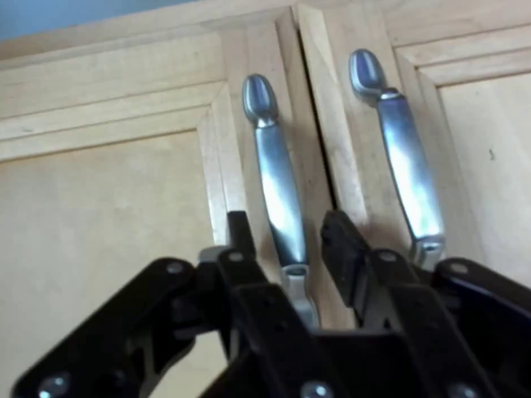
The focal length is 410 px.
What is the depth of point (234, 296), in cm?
10.2
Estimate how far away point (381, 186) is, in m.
0.173
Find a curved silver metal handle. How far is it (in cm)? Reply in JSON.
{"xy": [259, 96], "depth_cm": 18.9}
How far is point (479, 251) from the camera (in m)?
0.174
